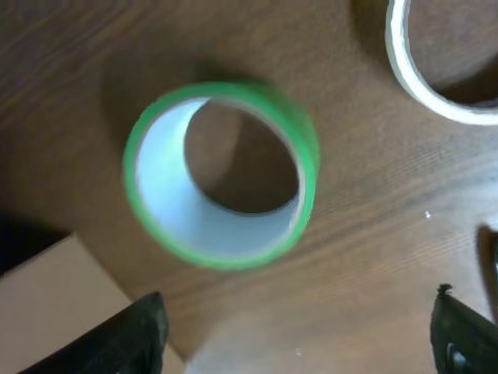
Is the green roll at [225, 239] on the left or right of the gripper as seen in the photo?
Left.

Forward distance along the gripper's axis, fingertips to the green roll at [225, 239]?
About 8.5 cm, forward only.

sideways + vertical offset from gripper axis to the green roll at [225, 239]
Move the gripper 4.2 cm to the left and 3.3 cm down.

